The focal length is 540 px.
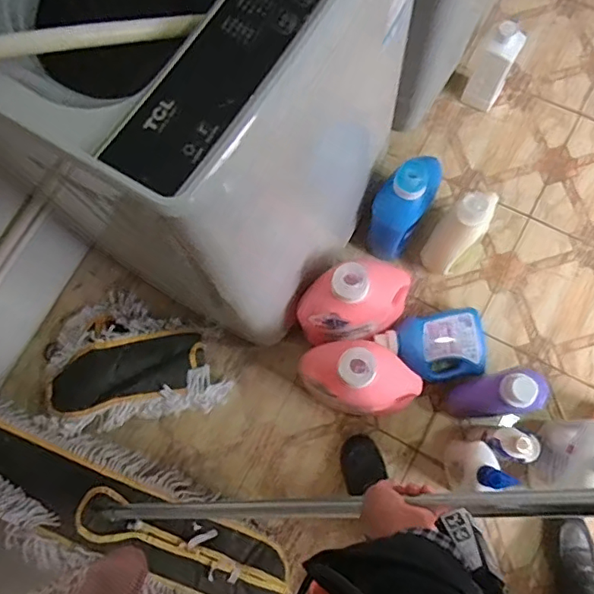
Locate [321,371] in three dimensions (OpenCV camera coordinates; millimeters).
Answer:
(42, 128, 928)

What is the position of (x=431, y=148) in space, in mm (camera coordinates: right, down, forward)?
(321, -356, 1304)

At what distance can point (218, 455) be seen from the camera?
116.0 centimetres

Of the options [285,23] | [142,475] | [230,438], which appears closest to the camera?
[285,23]

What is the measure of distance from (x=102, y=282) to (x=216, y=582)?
0.711 meters

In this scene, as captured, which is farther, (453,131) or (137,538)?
(453,131)

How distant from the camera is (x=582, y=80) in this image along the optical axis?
4.297 ft

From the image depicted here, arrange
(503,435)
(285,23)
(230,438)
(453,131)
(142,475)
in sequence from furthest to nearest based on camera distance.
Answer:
(453,131)
(230,438)
(142,475)
(503,435)
(285,23)

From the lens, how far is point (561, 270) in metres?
1.226

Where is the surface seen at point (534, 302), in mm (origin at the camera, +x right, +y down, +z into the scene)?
(529, 13, 1212)

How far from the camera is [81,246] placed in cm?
125.7

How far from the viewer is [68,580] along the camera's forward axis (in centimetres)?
38.3

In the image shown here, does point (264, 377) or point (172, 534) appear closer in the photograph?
point (172, 534)

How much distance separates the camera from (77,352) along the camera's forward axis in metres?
1.167

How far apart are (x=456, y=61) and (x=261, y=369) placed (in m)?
0.860

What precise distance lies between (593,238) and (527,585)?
2.478ft

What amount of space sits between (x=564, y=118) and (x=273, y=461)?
3.441 ft

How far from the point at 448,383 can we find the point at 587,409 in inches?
11.47

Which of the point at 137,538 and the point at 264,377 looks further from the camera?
the point at 264,377

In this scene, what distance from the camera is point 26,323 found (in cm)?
121.6

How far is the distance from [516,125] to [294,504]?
1.054 metres

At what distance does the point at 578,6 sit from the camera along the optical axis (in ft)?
4.471

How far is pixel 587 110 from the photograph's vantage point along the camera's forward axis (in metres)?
1.301
